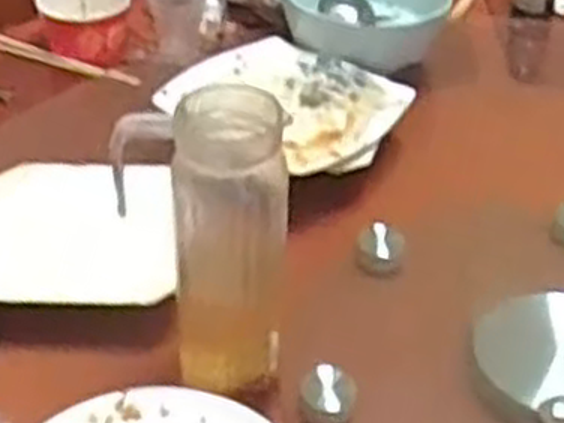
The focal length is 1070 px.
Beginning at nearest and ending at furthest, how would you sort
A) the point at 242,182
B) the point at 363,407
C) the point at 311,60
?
the point at 242,182 < the point at 363,407 < the point at 311,60

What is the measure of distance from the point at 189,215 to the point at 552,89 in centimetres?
73.0

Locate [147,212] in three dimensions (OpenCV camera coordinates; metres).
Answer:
(-0.119, 0.001, 0.960)

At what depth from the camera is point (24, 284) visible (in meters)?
0.92

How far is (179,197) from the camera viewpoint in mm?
775

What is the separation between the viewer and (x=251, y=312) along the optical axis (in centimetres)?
81.3

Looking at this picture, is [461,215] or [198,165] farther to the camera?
[461,215]

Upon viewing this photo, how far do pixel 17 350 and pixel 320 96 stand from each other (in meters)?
0.45

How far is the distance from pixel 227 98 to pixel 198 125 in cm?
2.8

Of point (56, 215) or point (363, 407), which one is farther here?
point (56, 215)

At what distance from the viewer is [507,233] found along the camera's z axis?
1.06m

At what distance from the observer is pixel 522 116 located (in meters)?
1.30

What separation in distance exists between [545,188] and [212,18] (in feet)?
1.67

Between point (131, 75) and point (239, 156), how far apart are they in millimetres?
556

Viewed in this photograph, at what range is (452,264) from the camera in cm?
103.0

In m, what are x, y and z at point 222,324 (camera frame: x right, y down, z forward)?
(-0.045, 0.086, 0.819)

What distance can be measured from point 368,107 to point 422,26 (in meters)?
0.15

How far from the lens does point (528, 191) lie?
1.12m

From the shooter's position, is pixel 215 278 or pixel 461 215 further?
pixel 461 215

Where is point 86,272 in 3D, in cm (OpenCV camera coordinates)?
(-16.7, 5.2, 92.3)

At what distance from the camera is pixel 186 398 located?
81.1cm

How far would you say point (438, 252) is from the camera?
1.04 meters

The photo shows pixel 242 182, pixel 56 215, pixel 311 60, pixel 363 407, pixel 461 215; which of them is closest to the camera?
pixel 242 182
